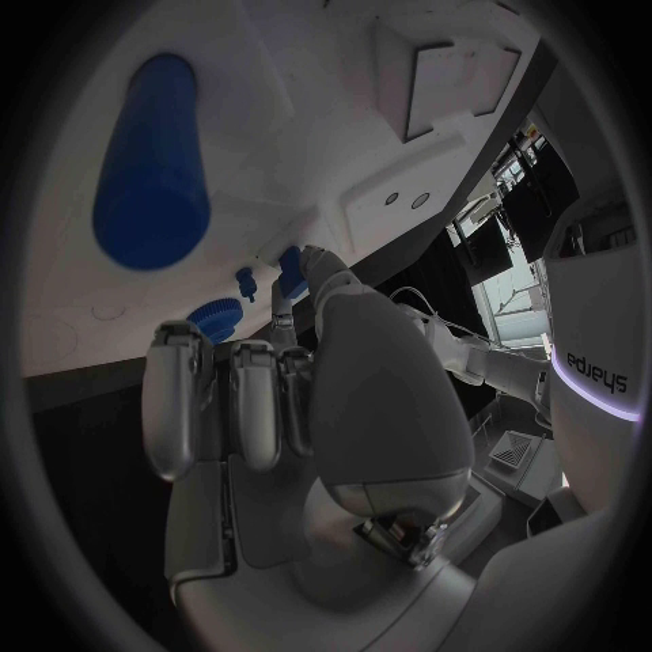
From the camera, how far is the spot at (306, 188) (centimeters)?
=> About 9.0 centimeters.
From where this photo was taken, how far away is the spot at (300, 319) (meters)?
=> Close to 0.457 meters.
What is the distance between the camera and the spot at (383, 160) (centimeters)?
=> Roughly 9.4 centimeters from the viewpoint.
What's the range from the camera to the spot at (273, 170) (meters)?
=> Approximately 0.070 meters.
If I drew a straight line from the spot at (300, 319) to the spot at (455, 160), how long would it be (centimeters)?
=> Looks like 40.2 centimeters.
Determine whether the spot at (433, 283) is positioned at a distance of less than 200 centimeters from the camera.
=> yes
